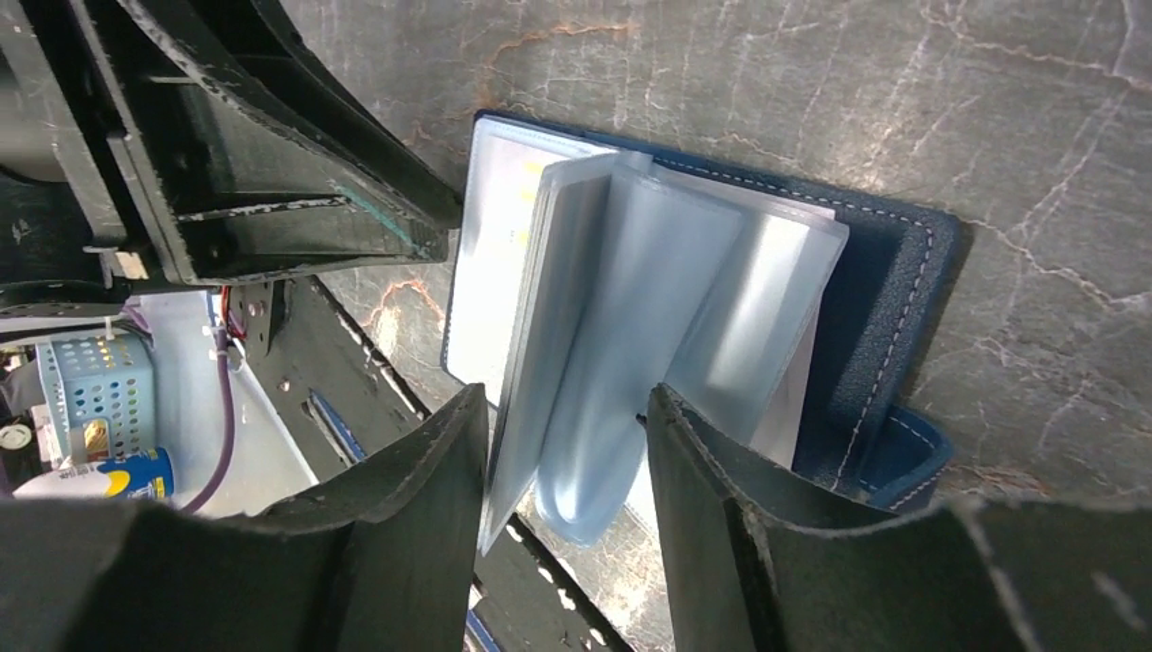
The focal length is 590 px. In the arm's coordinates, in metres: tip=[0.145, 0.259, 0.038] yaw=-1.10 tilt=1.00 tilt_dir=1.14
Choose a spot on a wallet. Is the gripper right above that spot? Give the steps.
Wallet: at (598, 340)
Spot straight below the gripper: (566, 393)
Offset right in the image ≈ 0.002 m
Offset up in the image ≈ 0.013 m
Image right, in the arm's axes = (cos(yaw), sin(yaw)) = (cos(-1.10), sin(-1.10)) = (0.454, -0.891)
Image up, in the arm's axes = (-sin(yaw), cos(yaw)) = (0.891, 0.454)
Move = offset right × image right + offset up × image up = 0.002 × (0.454, -0.891) + 0.013 × (0.891, 0.454) = (0.012, 0.004) m
Goal = tip + move = (0.145, 0.259) + (0.012, 0.004) = (0.157, 0.263) m
Distance to move = √(0.012² + 0.004²) = 0.013 m
Lined up (within 0.02 m)? 0.013 < 0.02, so yes
